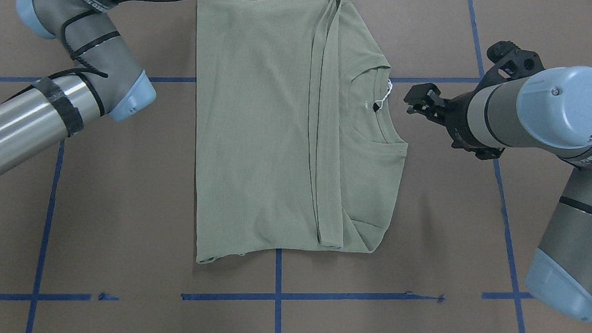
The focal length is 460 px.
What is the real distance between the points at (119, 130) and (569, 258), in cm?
73.3
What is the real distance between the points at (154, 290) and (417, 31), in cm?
70.0
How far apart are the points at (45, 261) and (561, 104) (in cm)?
78.9
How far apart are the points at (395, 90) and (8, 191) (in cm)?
73.6
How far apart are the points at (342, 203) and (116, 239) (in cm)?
39.4
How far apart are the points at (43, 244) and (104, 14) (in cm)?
41.8
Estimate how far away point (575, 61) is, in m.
0.924
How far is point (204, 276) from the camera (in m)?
0.766
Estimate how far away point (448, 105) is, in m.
0.614
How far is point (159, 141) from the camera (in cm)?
85.4
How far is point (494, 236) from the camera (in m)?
0.794
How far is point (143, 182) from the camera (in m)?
0.824
